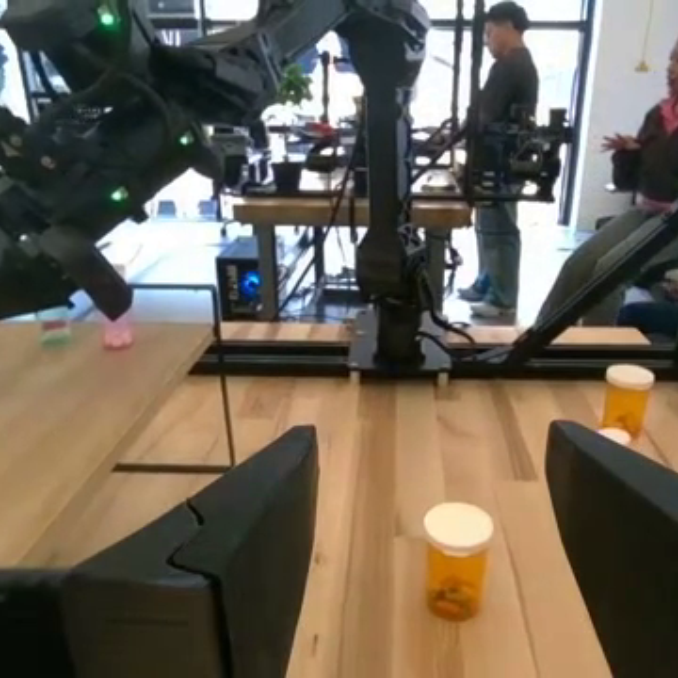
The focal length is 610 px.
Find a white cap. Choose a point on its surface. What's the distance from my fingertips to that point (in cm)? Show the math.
Where the fingertips would meet: pixel (431, 451), depth: about 11.0 cm
White cap: pixel (458, 526), depth: about 40.1 cm
Ahead = object depth - fingertip depth = 40.1 - 11.0 = 29.1 cm
Right of the fingertips: about 4.5 cm
Down from the fingertips: about 10.0 cm
Total distance = sqrt(ahead^2 + right^2 + down^2) = sqrt(29.1^2 + 4.5^2 + 10.0^2) = 31.1 cm
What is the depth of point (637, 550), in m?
0.07
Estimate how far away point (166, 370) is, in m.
0.43
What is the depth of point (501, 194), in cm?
218.8
